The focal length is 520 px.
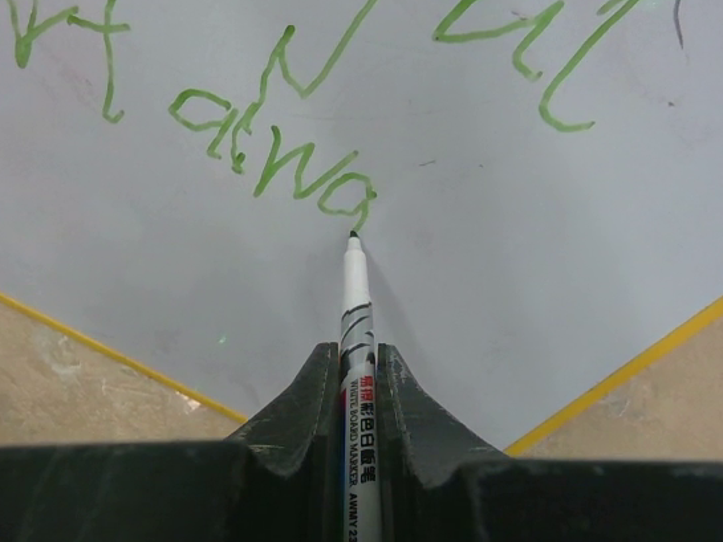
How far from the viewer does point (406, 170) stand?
6.20 inches

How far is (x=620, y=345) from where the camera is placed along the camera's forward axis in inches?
7.05

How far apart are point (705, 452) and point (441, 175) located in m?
0.290

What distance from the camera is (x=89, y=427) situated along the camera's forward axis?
0.876 feet

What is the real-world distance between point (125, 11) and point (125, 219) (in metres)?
0.072

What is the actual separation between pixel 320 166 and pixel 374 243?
31mm

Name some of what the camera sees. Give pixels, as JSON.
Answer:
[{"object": "white marker", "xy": [357, 325]}]

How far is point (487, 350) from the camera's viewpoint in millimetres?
192

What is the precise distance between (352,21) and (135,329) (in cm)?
15.9

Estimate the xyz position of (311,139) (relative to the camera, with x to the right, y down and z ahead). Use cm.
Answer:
(-1.5, -3.9, 15.9)

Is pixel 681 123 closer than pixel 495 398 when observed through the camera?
Yes

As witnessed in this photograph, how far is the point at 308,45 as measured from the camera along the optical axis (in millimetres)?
144

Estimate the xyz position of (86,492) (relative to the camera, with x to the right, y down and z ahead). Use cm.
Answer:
(-2.1, 1.7, 4.0)

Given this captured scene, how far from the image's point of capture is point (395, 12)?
5.32 inches

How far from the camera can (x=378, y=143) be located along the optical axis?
15.5cm

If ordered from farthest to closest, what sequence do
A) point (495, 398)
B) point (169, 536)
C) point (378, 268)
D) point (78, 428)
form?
1. point (78, 428)
2. point (495, 398)
3. point (378, 268)
4. point (169, 536)

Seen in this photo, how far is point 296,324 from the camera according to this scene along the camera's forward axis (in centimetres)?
20.4

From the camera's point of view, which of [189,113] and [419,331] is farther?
[419,331]
